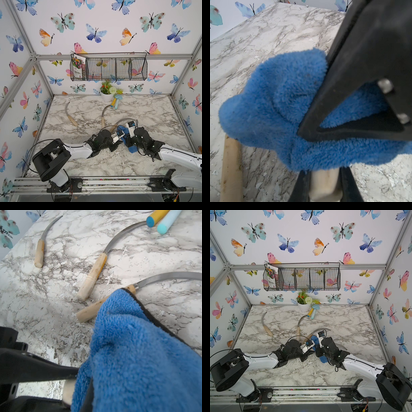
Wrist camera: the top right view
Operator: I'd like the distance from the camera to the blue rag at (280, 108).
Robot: 6.1 centimetres
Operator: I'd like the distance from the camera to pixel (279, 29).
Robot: 41.0 centimetres
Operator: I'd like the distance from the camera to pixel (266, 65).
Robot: 6.5 centimetres
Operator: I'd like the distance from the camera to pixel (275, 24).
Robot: 43.5 centimetres
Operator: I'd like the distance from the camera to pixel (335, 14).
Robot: 42.9 centimetres
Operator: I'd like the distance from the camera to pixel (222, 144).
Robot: 20.6 centimetres
